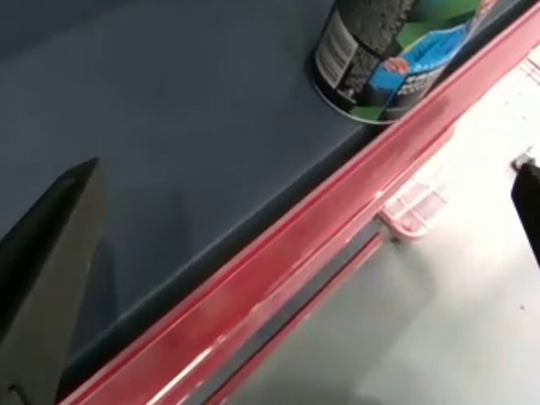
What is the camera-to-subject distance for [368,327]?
3.946 ft

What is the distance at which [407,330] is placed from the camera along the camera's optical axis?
122.5 cm

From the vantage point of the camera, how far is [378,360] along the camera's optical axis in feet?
3.86

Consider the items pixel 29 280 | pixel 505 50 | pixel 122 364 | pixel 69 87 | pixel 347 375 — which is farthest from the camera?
pixel 347 375

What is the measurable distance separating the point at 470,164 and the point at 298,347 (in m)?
0.72

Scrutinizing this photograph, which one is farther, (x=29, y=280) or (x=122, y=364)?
(x=122, y=364)

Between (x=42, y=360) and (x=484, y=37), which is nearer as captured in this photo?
(x=42, y=360)

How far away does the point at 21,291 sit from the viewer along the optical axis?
85mm

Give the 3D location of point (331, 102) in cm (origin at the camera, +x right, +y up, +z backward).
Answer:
(3.3, 5.3, -28.3)

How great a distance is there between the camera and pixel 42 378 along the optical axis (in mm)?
88

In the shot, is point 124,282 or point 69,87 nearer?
point 124,282

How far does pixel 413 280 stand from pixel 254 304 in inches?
43.30

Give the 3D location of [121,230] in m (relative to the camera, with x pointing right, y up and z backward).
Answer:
(-0.064, -0.012, -0.226)

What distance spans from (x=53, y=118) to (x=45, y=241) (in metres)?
0.17

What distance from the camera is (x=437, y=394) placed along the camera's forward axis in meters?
1.18

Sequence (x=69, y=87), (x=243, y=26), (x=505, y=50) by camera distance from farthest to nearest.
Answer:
(x=505, y=50) > (x=243, y=26) > (x=69, y=87)

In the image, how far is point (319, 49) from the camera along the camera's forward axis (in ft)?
0.93

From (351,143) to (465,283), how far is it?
116.4 centimetres

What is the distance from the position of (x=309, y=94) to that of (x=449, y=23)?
8.4cm

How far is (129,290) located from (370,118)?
15.2cm

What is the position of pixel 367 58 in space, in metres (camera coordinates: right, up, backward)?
(0.046, 0.069, -0.253)

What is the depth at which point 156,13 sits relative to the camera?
0.29m

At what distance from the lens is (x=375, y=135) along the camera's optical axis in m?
0.29
